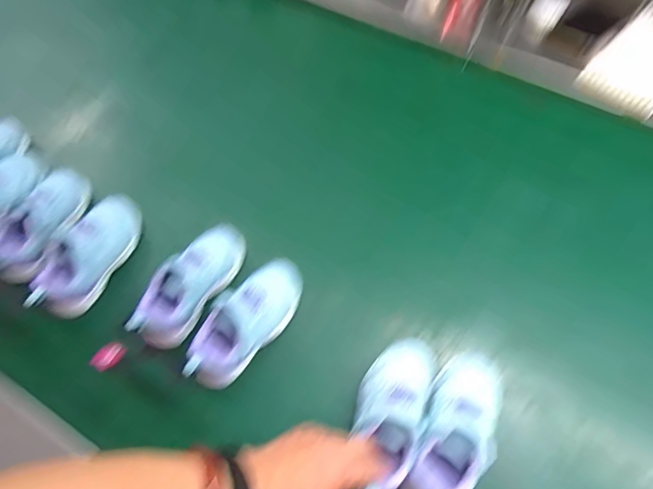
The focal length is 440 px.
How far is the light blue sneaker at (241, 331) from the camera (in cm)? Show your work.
Edges: (294, 264), (186, 377)
Actual size across the line of sight ≈ 17.9 cm
Size in pixels = √((294 − 186)² + (377 − 264)²) = 156 px
Distance from the camera = focal length × actual size ÷ size in pixels = 440 × 17.9 ÷ 156 = 50.5 cm
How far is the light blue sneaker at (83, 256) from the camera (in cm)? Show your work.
Edges: (129, 198), (47, 310)
Actual size across the line of sight ≈ 17.3 cm
Size in pixels = √((129 − 47)² + (310 − 198)²) = 139 px
Distance from the camera = focal length × actual size ÷ size in pixels = 440 × 17.3 ÷ 139 = 54.8 cm
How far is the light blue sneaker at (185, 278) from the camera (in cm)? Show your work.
Edges: (233, 225), (142, 339)
Actual size across the line of sight ≈ 17.5 cm
Size in pixels = √((233 − 142)² + (339 − 225)²) = 146 px
Distance from the camera = focal length × actual size ÷ size in pixels = 440 × 17.5 ÷ 146 = 52.7 cm
